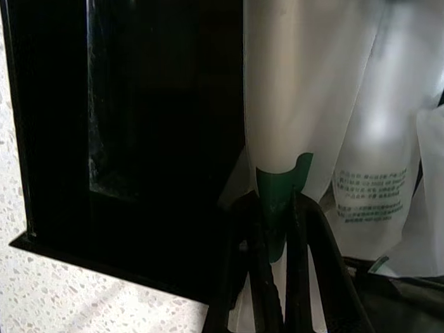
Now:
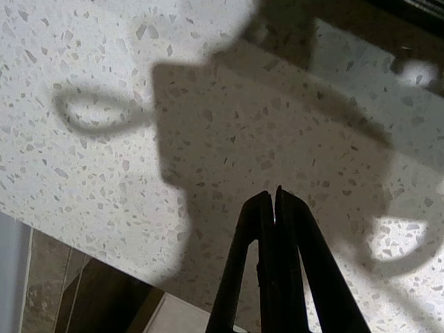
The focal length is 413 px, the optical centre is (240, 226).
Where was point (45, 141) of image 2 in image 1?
out of view
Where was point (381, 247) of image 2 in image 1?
out of view
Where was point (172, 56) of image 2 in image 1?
hidden
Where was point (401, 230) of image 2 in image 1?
out of view
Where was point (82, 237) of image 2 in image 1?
out of view
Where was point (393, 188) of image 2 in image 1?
out of view
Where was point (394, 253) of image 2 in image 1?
out of view
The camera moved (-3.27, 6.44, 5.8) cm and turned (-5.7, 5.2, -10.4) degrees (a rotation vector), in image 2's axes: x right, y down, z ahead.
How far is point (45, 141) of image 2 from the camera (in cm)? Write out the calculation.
In image 1: out of view, so can't triangulate
Depth ≈ 19.3 cm
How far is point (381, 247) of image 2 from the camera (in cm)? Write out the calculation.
In image 1: out of view, so can't triangulate
Depth ≈ 18.5 cm
